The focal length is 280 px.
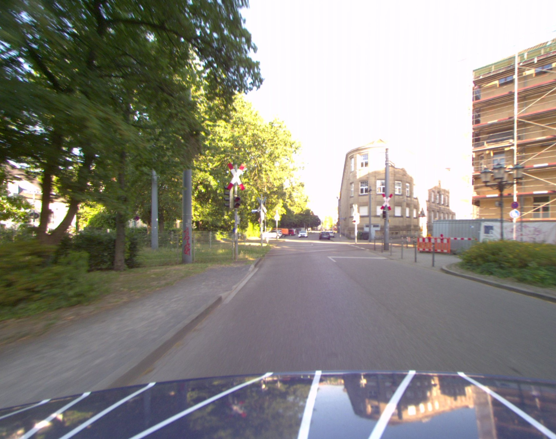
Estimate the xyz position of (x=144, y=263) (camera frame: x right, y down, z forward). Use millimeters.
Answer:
(-5756, 2024, 13319)

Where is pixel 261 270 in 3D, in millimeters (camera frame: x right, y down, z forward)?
(-539, 2108, 11594)

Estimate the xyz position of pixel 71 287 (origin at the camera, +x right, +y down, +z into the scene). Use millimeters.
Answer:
(-3650, 1245, 5604)

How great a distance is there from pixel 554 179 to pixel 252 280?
79.0ft

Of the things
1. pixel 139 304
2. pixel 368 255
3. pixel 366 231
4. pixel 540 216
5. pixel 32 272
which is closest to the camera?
pixel 32 272

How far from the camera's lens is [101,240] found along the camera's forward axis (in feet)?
33.9

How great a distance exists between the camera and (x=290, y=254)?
17.7 meters

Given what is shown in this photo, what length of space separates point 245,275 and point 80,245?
17.1 feet

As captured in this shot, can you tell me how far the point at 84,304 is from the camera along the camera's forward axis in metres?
5.37

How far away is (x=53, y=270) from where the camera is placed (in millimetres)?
5159

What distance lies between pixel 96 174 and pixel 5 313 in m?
2.95

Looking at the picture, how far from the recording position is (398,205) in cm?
4472

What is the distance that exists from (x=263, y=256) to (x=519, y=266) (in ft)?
39.5

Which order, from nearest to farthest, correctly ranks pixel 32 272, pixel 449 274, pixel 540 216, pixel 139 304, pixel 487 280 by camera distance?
pixel 32 272, pixel 139 304, pixel 487 280, pixel 449 274, pixel 540 216

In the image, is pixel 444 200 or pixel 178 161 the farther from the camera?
pixel 444 200

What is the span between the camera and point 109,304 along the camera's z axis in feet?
19.7

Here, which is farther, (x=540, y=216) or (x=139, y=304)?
(x=540, y=216)

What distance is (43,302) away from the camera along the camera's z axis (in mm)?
5084

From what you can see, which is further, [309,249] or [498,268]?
[309,249]

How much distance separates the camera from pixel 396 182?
44.8 meters

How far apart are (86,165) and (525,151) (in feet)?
89.7

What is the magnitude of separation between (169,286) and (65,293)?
8.36 ft

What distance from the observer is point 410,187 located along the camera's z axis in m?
47.0
